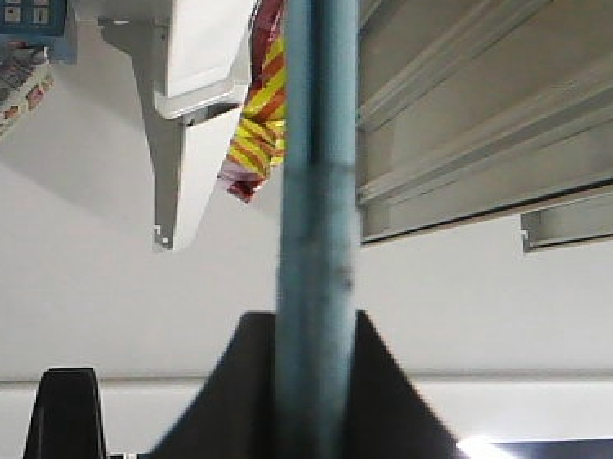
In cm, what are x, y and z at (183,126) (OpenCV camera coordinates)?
(-5.8, -4.9, 37.6)

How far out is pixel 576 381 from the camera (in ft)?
4.785

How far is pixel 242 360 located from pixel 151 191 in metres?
1.299

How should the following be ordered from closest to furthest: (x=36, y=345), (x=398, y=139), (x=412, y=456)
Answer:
(x=412, y=456)
(x=398, y=139)
(x=36, y=345)

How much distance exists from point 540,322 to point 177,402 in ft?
2.116

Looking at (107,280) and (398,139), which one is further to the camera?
(107,280)

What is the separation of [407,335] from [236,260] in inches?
12.68

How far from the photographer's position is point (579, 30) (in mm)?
605

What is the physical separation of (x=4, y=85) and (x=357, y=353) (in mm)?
1074

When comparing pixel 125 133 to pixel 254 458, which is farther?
pixel 125 133

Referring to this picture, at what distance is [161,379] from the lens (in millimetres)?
1341

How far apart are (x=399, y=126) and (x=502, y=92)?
0.361m

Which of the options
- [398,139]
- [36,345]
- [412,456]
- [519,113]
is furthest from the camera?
[36,345]

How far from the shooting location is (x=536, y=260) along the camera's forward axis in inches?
57.10

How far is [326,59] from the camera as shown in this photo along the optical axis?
96 mm

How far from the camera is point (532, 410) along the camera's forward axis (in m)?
1.440

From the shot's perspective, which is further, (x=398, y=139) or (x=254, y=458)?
(x=398, y=139)

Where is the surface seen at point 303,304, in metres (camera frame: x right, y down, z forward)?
(0.000, 0.009, 0.101)

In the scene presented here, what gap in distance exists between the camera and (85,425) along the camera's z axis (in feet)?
1.253

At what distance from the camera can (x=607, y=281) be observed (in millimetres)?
1476

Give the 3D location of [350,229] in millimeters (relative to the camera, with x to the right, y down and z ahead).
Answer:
(6, 0, 106)

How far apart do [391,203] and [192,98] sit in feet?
2.657

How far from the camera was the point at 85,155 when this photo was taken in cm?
135.5
